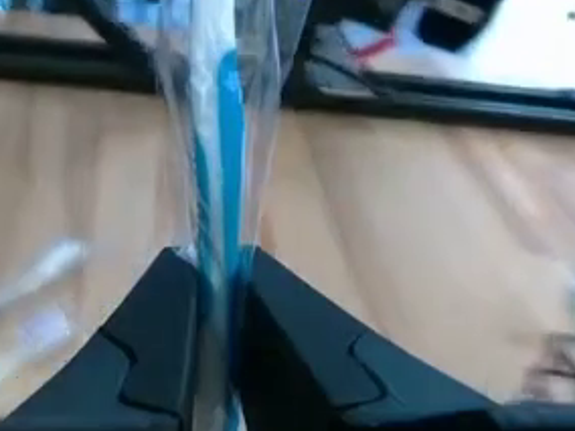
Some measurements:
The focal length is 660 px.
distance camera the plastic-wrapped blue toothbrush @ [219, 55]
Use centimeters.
10.0 cm or so.
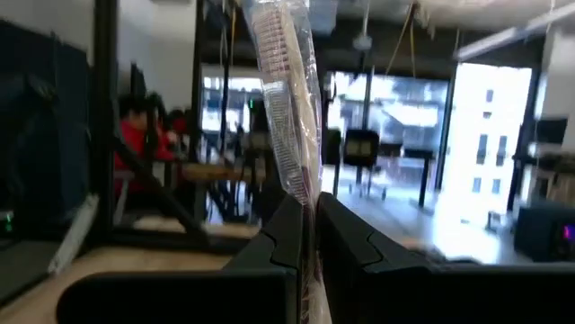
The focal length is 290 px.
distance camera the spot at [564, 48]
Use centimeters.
410.9 cm or so.
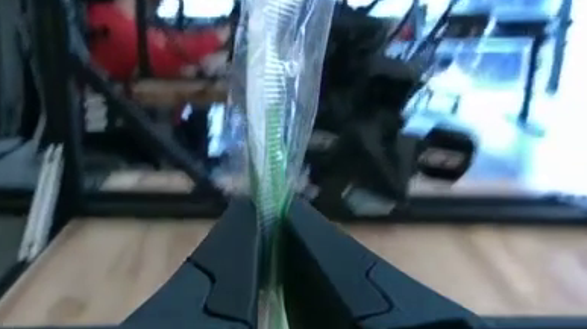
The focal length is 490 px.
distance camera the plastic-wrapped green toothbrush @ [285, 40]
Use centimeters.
10.4 cm or so.
